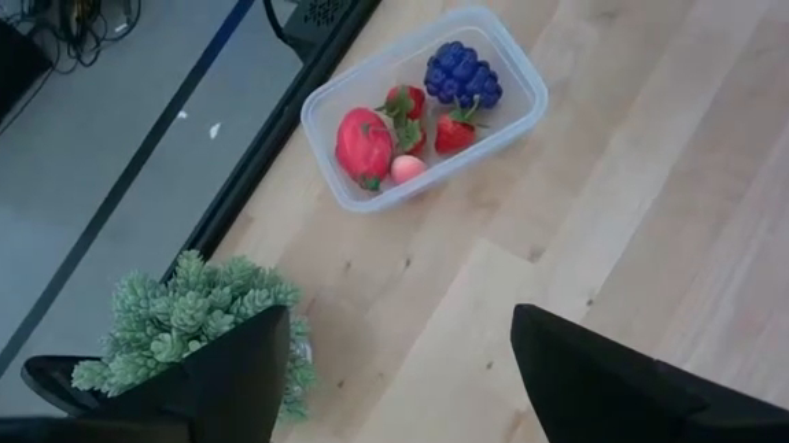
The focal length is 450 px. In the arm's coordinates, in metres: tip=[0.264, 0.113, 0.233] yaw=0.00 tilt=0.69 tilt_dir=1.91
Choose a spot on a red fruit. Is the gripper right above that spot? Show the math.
Red fruit: pixel (365, 144)
Going straight down, the gripper lands at: (464, 367)
Offset right in the image: about -0.062 m
Offset up in the image: about 0.169 m
Image right, in the arm's axes = (cos(yaw), sin(yaw)) = (cos(0.00), sin(0.00)) = (1.000, 0.000)
Image up, in the arm's axes = (-sin(yaw), cos(yaw)) = (0.000, 1.000)
Move = offset right * image right + offset up * image up = -0.062 * (1.000, 0.000) + 0.169 * (0.000, 1.000) = (-0.062, 0.169) m
Target = tip + move = (0.264, 0.113) + (-0.062, 0.169) = (0.202, 0.282) m
Distance to move = sqrt((-0.062)^2 + 0.169^2) = 0.180 m
Lined up (within 0.02 m)? 0.180 >= 0.02, so no
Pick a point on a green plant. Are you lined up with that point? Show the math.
Green plant: pixel (173, 314)
Going straight down, the gripper lands at: (464, 367)
Offset right in the image: about -0.158 m
Offset up in the image: about 0.027 m
Image right, in the arm's axes = (cos(yaw), sin(yaw)) = (cos(0.00), sin(0.00)) = (1.000, 0.000)
Image up, in the arm's axes = (-sin(yaw), cos(yaw)) = (0.000, 1.000)
Move = offset right * image right + offset up * image up = -0.158 * (1.000, 0.000) + 0.027 * (0.000, 1.000) = (-0.158, 0.027) m
Target = tip + move = (0.264, 0.113) + (-0.158, 0.027) = (0.106, 0.140) m
Distance to move = sqrt((-0.158)^2 + 0.027^2) = 0.160 m
Lined up (within 0.02 m)? 0.160 >= 0.02, so no
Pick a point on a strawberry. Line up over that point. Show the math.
Strawberry: pixel (457, 130)
Going straight down, the gripper lands at: (464, 367)
Offset right in the image: about 0.009 m
Offset up in the image: about 0.178 m
Image right, in the arm's axes = (cos(yaw), sin(yaw)) = (cos(0.00), sin(0.00)) = (1.000, 0.000)
Image up, in the arm's axes = (-sin(yaw), cos(yaw)) = (0.000, 1.000)
Move = offset right * image right + offset up * image up = 0.009 * (1.000, 0.000) + 0.178 * (0.000, 1.000) = (0.009, 0.178) m
Target = tip + move = (0.264, 0.113) + (0.009, 0.178) = (0.273, 0.291) m
Distance to move = sqrt(0.009^2 + 0.178^2) = 0.178 m
Already lined up (within 0.02 m)? 0.178 >= 0.02, so no
